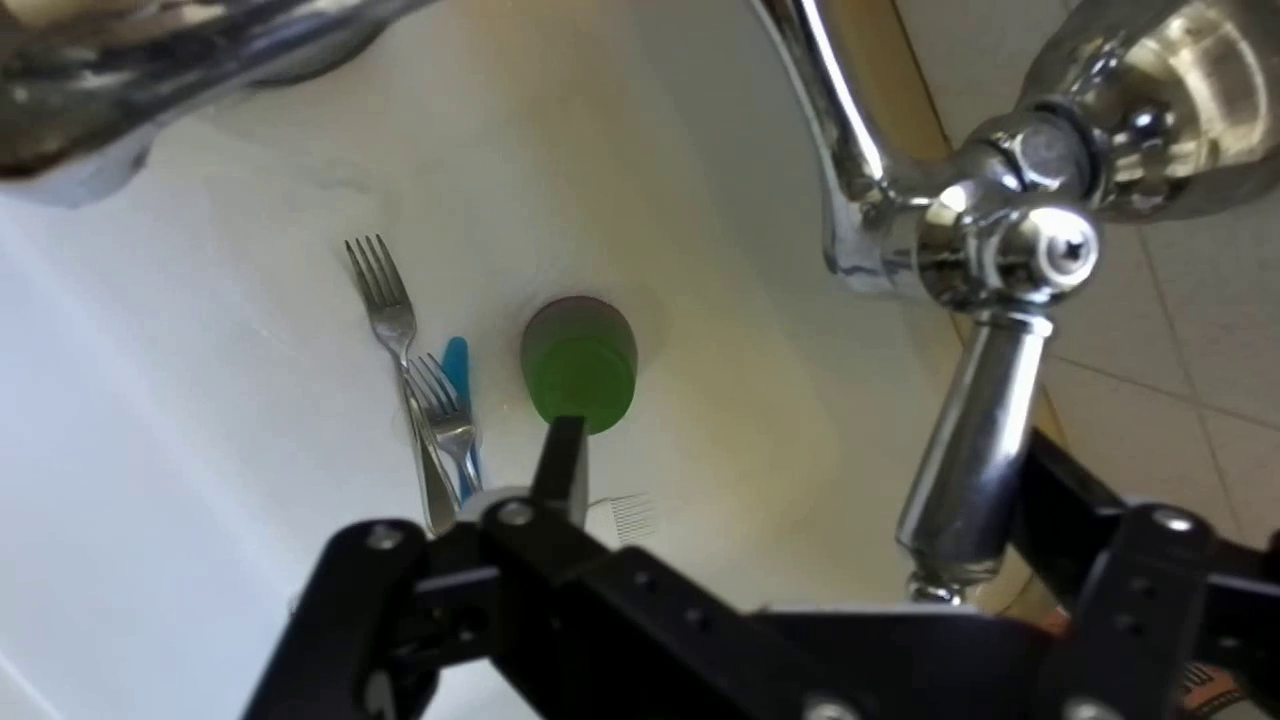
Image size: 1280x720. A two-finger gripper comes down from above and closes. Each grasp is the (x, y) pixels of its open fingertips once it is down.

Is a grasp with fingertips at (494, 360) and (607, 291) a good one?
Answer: No

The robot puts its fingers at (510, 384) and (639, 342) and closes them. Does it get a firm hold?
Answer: Yes

